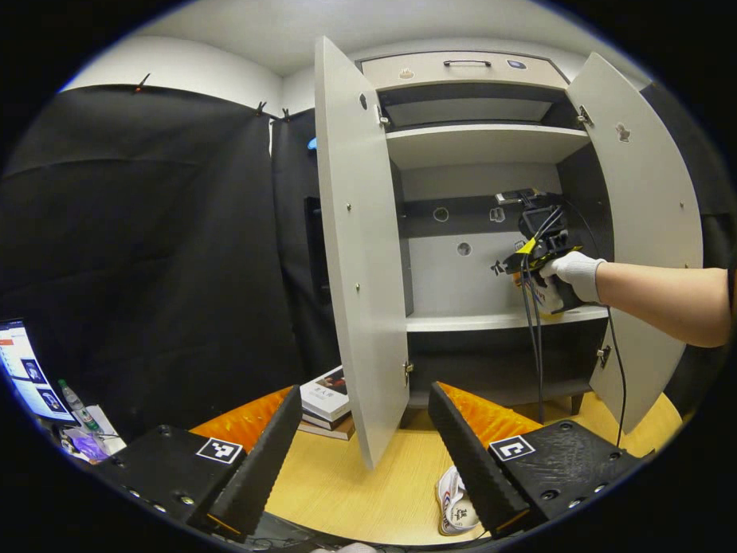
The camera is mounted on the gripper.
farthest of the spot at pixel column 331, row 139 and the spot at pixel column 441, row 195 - The spot at pixel column 441, row 195
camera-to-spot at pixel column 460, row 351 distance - 0.664 metres
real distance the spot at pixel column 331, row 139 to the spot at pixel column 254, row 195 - 0.782 metres
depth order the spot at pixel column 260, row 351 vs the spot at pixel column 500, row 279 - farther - The spot at pixel column 260, row 351
